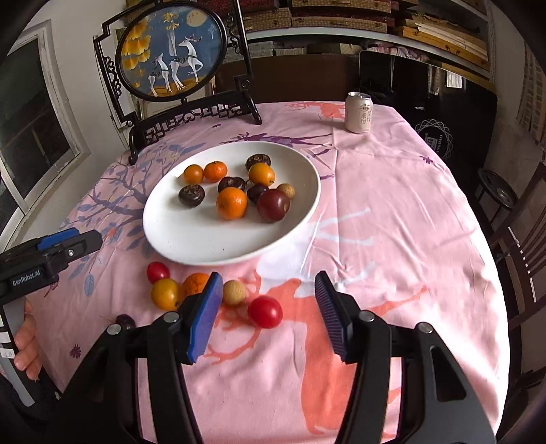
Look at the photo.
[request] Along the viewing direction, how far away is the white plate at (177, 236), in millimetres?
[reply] Close to 266 millimetres.
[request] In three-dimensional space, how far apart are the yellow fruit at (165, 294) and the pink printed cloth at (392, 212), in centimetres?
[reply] It comes to 29.4 centimetres.
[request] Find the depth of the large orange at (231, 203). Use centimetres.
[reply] Around 25.1 centimetres.
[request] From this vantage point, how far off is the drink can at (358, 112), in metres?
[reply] The drink can at (358, 112) sits about 0.383 metres away.
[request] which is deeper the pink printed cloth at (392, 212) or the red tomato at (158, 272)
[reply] Farther: the pink printed cloth
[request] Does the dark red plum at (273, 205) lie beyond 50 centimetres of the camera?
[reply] Nope
